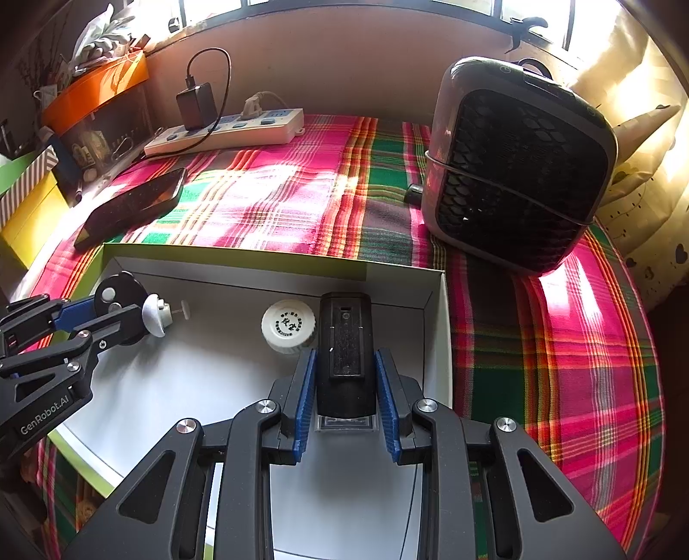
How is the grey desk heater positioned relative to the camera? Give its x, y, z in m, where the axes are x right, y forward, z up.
(0.094, 0.110, 0.062)

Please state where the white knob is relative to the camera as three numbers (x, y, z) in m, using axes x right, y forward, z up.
(-0.104, 0.122, -0.015)

